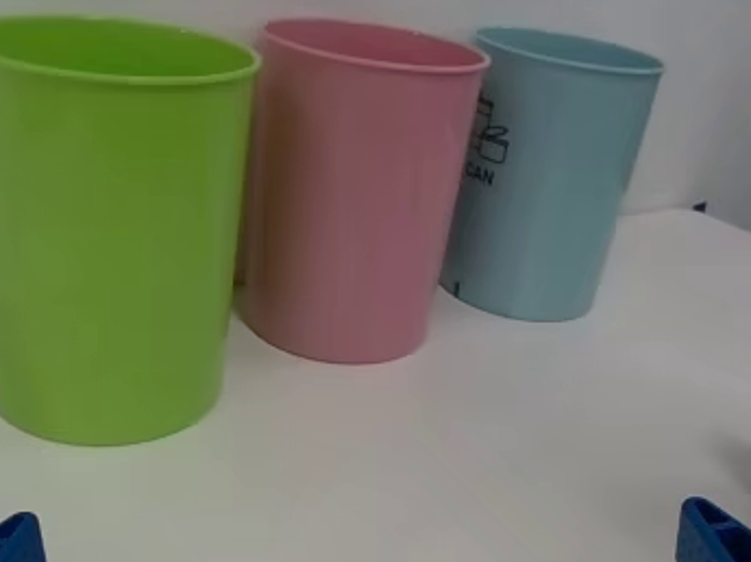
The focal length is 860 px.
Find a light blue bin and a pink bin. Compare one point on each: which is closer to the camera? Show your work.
Light blue bin: at (551, 151), depth ≈ 64.1 cm
Pink bin: at (355, 166), depth ≈ 53.8 cm
Depths: 53.8 < 64.1
Closer: pink bin
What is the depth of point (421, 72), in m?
0.512
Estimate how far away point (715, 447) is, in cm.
56.9
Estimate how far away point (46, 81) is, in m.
0.397
